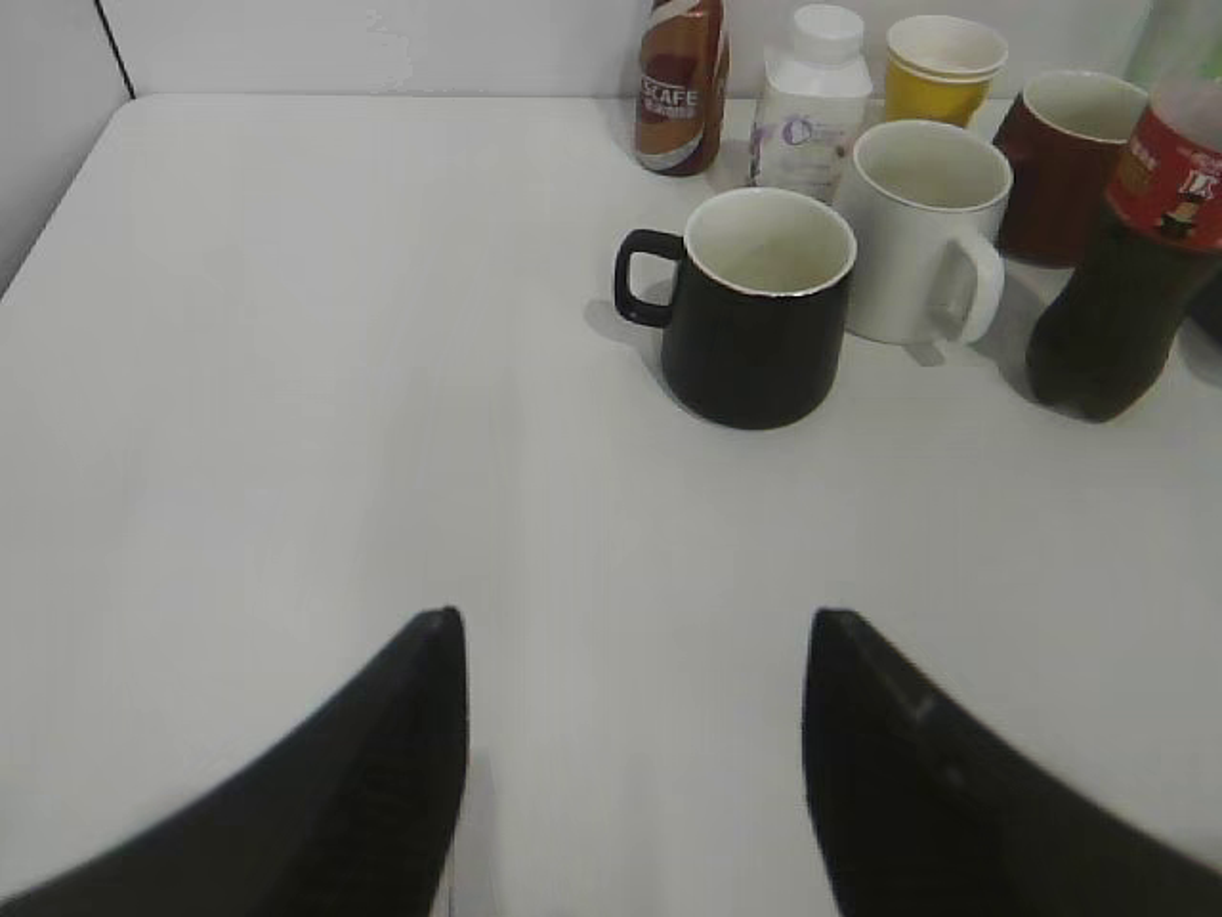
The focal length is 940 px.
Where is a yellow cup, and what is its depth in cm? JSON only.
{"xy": [946, 65], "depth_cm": 58.7}
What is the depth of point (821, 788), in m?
0.110
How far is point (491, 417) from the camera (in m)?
0.461
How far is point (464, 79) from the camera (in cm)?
66.4
